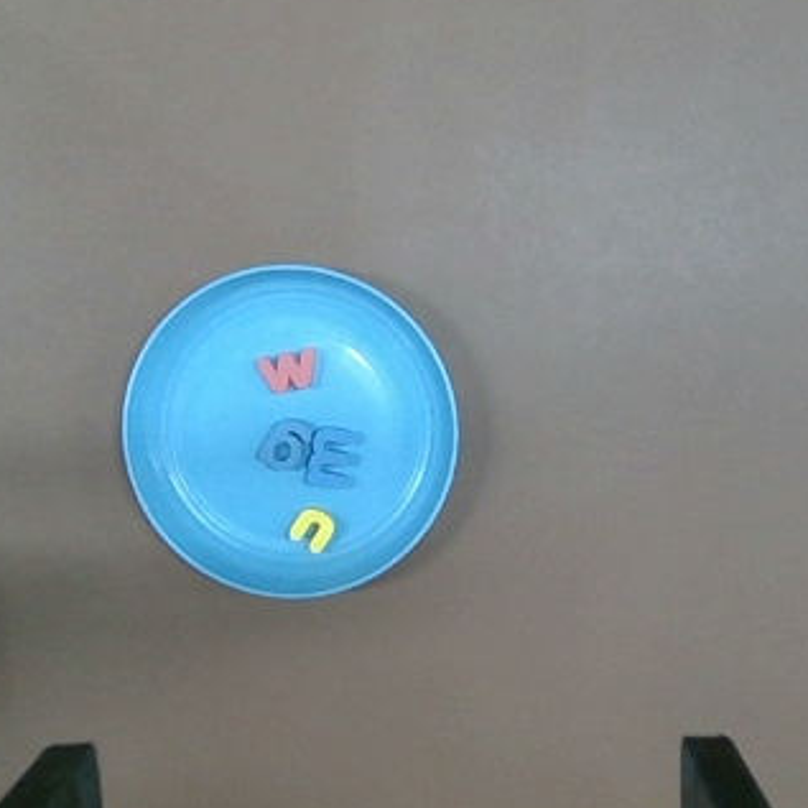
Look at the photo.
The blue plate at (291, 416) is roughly 7.7 inches across.
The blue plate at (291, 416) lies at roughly 23.7 inches from the camera.
